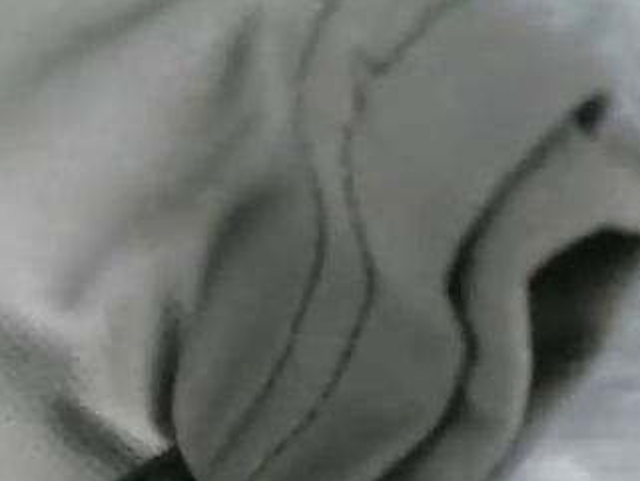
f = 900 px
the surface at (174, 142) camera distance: 9.7cm
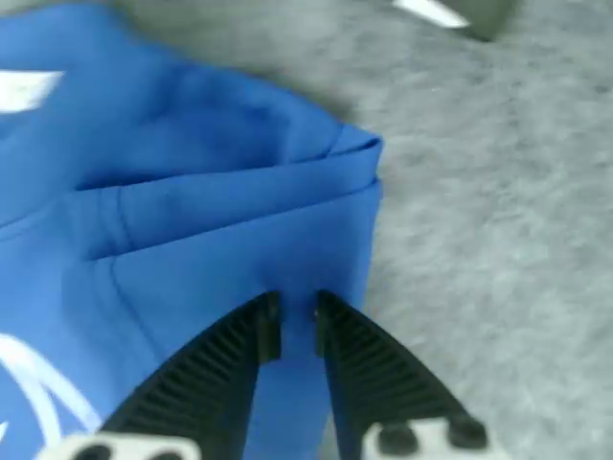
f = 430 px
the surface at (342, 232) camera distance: 12.6cm
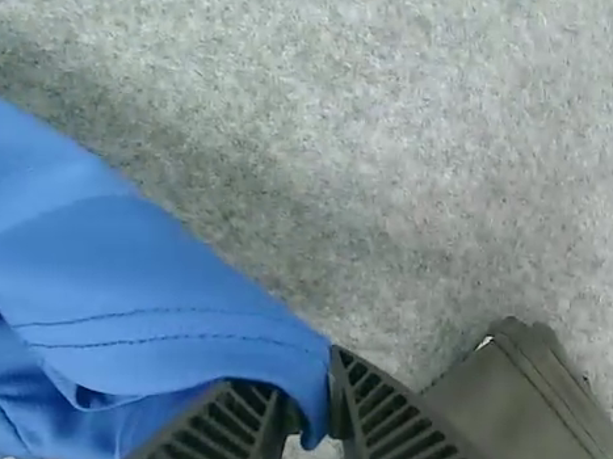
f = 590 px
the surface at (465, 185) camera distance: 31.8cm
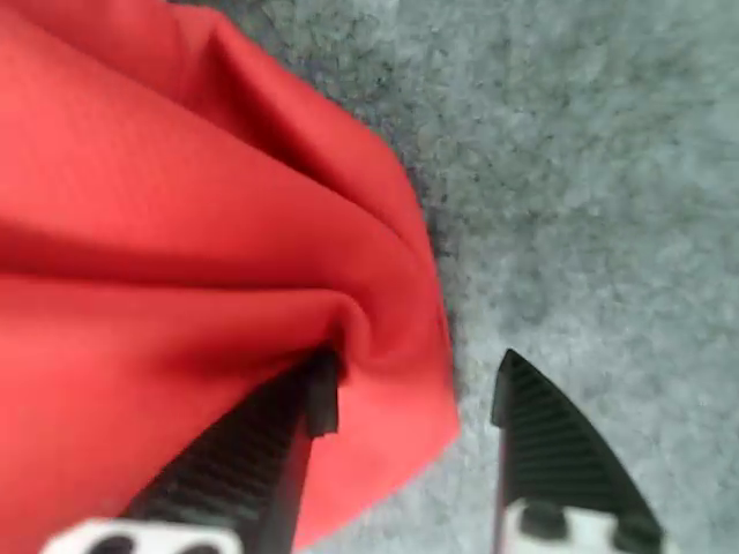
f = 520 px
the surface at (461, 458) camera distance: 14.7cm
